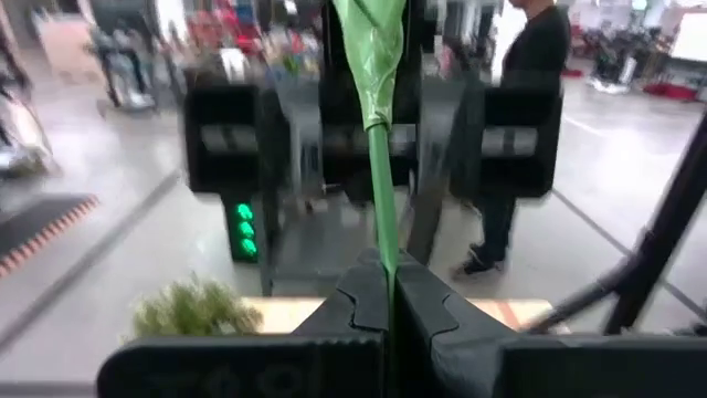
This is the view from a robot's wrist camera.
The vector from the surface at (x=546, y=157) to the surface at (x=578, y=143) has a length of 502cm.
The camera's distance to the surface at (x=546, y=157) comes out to 18cm.
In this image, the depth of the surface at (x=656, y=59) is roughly 520cm.
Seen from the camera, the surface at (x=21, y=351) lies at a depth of 161cm.
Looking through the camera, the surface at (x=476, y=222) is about 281cm away.
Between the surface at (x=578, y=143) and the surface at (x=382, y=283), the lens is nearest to the surface at (x=382, y=283).
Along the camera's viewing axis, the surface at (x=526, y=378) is 4cm out.
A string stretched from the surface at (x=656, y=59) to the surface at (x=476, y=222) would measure 479cm.
